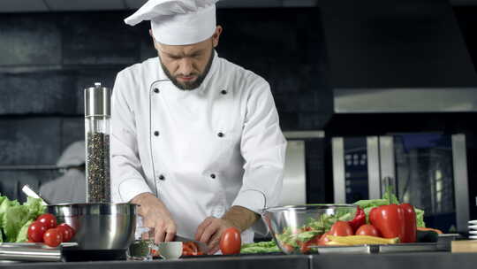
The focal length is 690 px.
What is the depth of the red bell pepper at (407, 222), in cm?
138.9
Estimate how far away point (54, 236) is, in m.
1.262
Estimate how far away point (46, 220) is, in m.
1.323
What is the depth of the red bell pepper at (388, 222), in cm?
136.5
